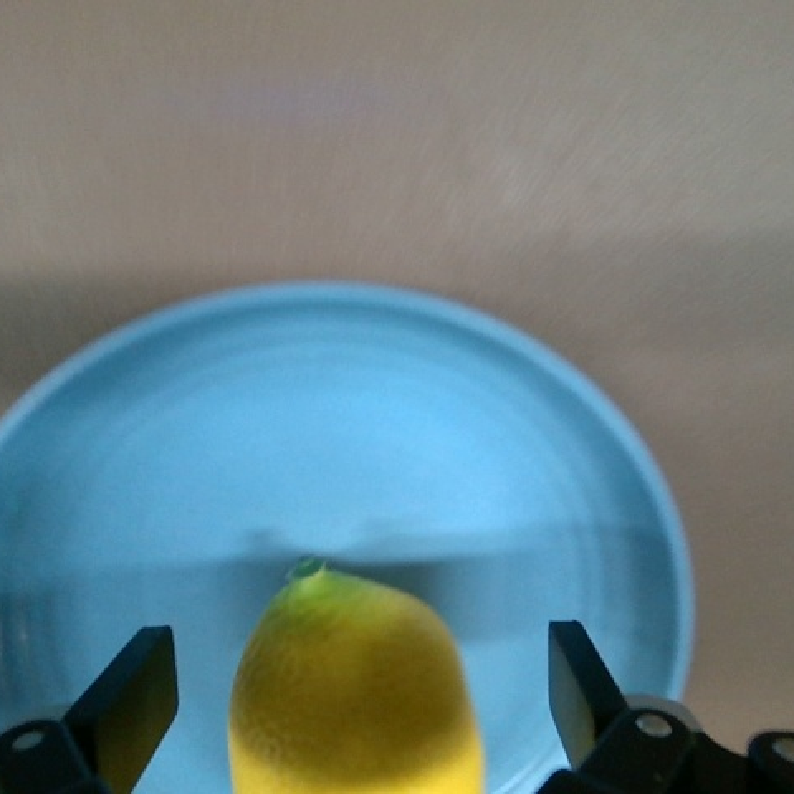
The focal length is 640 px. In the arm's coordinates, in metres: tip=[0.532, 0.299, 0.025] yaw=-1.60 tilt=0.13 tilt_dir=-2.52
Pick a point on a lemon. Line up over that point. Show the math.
Lemon: at (348, 688)
Where the gripper would land: (363, 632)
Offset right in the picture ≈ -0.003 m
Offset up in the picture ≈ 0.003 m
Picture right, in the arm's axes = (cos(yaw), sin(yaw)) = (cos(-1.60), sin(-1.60)) = (-0.029, -1.000)
Picture up, in the arm's axes = (-sin(yaw), cos(yaw)) = (1.000, -0.029)
Move = offset right · picture right + offset up · picture up = -0.003 · (-0.029, -1.000) + 0.003 · (1.000, -0.029) = (0.003, 0.003) m
Target = tip + move = (0.532, 0.299) + (0.003, 0.003) = (0.535, 0.302) m
Length of the move = √(0.003² + 0.003²) = 0.004 m
Lined up already (within 0.02 m)? 0.004 < 0.02, so yes
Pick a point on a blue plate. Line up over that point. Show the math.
Blue plate: at (369, 430)
Where the gripper would land: (363, 632)
Offset right in the picture ≈ 0.004 m
Offset up in the picture ≈ 0.047 m
Picture right, in the arm's axes = (cos(yaw), sin(yaw)) = (cos(-1.60), sin(-1.60)) = (-0.029, -1.000)
Picture up, in the arm's axes = (-sin(yaw), cos(yaw)) = (1.000, -0.029)
Move = offset right · picture right + offset up · picture up = 0.004 · (-0.029, -1.000) + 0.047 · (1.000, -0.029) = (0.047, -0.005) m
Target = tip + move = (0.532, 0.299) + (0.047, -0.005) = (0.579, 0.294) m
Length of the move = √(0.047² + (-0.005)²) = 0.047 m
Lined up already (within 0.02 m)? 0.047 ≥ 0.02, so no
